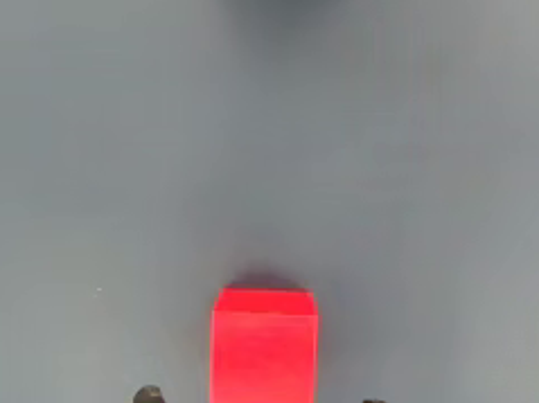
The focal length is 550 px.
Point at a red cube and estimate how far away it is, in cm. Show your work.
Position in the image: (264, 354)
Opposite edges: (210, 346), (316, 346)
Span in the image = 316 - 210 = 106 px
True span ≈ 3.1 cm
Distance = focal length · true span / span in the image = 550 · 3.1 / 106 = 16.1 cm
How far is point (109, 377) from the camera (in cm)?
19.1
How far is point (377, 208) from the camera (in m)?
0.190
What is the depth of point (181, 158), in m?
0.184
